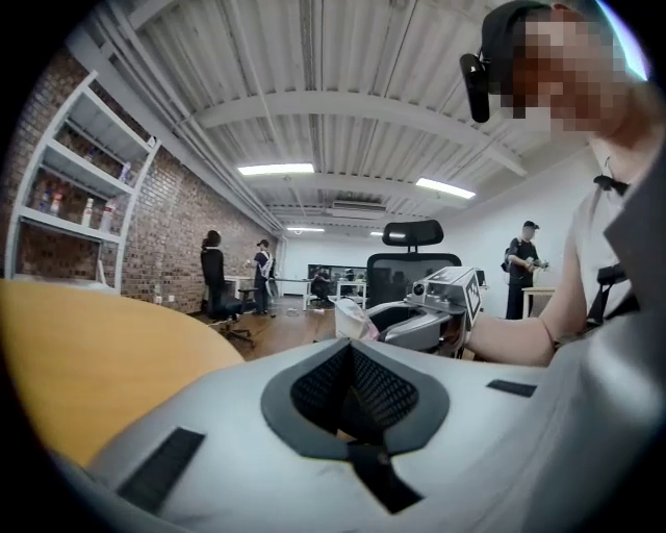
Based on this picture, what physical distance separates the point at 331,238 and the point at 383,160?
285.5 cm

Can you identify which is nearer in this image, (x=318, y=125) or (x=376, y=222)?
(x=318, y=125)

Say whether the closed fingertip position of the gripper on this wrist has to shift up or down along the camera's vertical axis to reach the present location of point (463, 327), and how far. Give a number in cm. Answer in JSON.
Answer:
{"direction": "down", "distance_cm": 3.1}

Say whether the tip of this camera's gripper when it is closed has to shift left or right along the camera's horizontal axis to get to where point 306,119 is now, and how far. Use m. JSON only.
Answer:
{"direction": "left", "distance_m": 0.517}

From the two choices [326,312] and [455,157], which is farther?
[326,312]

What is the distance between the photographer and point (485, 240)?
266.9 cm

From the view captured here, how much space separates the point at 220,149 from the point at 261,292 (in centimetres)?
271.1

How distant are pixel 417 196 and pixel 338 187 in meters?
1.72

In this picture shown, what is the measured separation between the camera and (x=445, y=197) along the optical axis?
311.2 cm

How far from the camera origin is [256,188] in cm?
330.1

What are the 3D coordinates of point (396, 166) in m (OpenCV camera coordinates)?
(0.998, -1.802, 2.606)

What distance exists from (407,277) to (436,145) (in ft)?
8.13

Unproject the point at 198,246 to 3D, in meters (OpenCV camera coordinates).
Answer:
(-2.411, -0.265, 2.066)

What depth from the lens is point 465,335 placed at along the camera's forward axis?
169mm

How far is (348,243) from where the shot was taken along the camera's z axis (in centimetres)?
493.8

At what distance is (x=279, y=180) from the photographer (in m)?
2.79

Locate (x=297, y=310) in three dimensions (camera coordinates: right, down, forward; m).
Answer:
(-1.063, 1.115, 3.443)

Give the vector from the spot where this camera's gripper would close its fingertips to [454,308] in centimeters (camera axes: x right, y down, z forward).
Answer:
(13.5, 0.7, 6.6)

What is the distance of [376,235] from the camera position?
5.03 m

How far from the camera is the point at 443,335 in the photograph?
6.75 inches

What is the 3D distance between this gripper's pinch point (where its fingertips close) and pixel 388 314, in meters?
0.13

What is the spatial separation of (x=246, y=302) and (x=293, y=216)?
11.163 ft

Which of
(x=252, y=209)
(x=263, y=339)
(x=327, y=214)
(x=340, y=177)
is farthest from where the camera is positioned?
(x=327, y=214)

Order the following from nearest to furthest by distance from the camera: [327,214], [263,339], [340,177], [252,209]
[263,339] → [340,177] → [252,209] → [327,214]

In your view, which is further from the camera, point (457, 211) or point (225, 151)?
point (457, 211)

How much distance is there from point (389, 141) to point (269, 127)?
5.957 ft

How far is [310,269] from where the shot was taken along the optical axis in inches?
186.74
